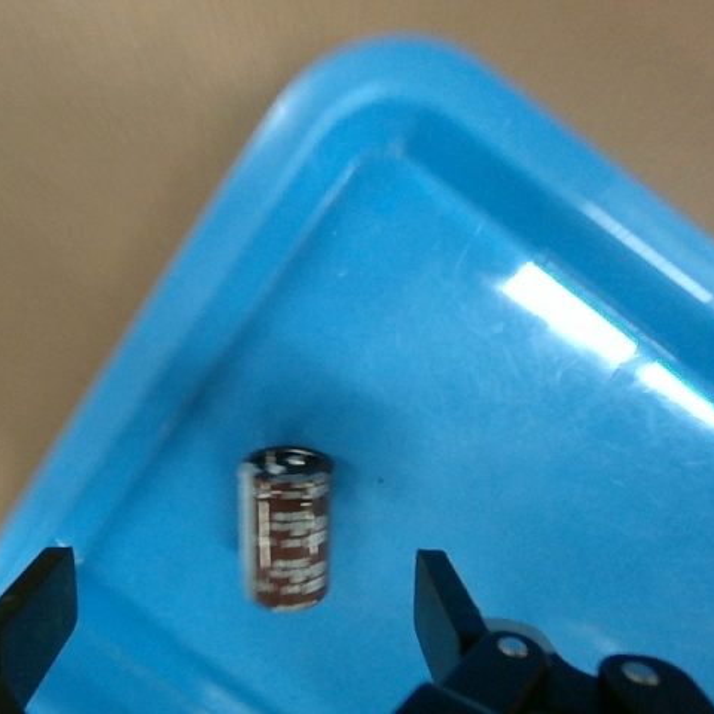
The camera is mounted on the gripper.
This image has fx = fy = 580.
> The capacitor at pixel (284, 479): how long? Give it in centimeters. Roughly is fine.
5 centimeters
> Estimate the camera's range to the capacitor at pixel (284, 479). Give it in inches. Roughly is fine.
7 inches
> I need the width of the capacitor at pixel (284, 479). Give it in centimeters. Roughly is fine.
3 centimeters
